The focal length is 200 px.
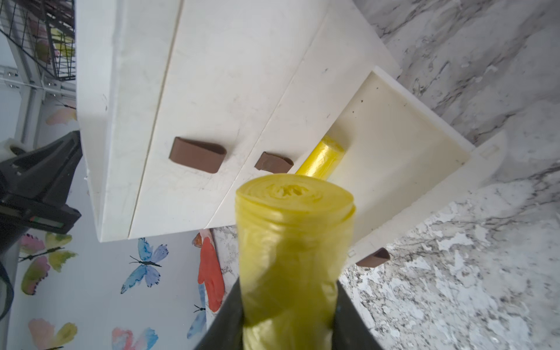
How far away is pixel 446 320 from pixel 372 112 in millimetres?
222

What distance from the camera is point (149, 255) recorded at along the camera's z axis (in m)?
0.577

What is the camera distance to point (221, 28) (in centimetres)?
11.0

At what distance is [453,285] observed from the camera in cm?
18.9

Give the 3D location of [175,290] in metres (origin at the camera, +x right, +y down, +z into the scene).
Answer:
(-0.321, 0.328, 0.592)

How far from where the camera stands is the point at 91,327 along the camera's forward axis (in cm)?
46.6

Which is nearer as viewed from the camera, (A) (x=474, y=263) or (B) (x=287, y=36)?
(B) (x=287, y=36)

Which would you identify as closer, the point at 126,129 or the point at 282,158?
the point at 126,129

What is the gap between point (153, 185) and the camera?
15.6 centimetres

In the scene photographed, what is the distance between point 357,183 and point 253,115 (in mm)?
174

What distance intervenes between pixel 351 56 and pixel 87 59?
0.283 metres

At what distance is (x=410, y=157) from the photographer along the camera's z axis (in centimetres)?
22.1

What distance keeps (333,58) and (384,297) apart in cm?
24.8

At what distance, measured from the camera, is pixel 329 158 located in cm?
24.6

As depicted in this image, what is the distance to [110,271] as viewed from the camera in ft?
1.692

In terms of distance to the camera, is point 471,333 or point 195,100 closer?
point 195,100

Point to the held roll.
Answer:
(293, 242)

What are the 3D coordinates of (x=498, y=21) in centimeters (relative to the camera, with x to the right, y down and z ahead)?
(19.7, -12.9, 17.7)
